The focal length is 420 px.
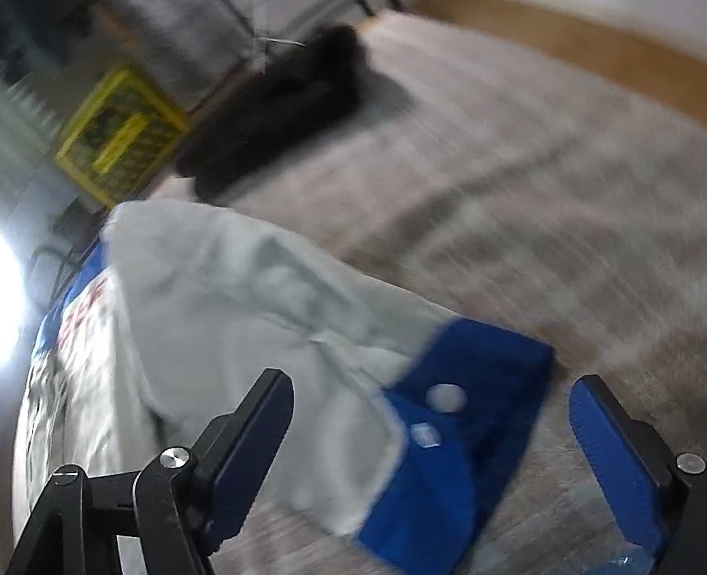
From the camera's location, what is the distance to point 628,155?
170 millimetres

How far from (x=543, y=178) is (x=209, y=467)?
196 mm

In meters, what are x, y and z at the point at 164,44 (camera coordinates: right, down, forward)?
(-0.441, -0.511, 0.737)

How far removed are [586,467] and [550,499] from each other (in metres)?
0.017

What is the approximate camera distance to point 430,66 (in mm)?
328

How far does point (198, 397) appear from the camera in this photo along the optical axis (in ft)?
0.848

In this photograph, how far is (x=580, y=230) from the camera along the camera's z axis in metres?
0.168

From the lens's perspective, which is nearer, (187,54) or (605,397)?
(605,397)

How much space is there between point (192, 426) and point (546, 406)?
21.4 cm

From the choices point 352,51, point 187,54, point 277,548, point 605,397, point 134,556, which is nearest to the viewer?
point 605,397

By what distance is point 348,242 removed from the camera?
0.822 ft

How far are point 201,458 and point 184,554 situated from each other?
28 millimetres

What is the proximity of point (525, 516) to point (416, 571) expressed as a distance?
48 mm

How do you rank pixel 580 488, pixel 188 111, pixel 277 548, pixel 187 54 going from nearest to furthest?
pixel 580 488
pixel 277 548
pixel 187 54
pixel 188 111

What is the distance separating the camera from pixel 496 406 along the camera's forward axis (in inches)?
5.58

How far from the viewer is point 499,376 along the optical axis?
147 millimetres

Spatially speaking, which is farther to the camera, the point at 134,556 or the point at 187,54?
the point at 187,54

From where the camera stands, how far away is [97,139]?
3.093ft

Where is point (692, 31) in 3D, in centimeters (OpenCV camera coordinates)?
(63.0, -49.4, 48.6)

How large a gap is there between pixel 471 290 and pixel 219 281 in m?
0.189

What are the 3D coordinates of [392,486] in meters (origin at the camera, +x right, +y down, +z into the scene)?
(0.014, 0.082, 0.159)

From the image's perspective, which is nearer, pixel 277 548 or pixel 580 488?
pixel 580 488

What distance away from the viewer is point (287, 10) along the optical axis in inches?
47.51
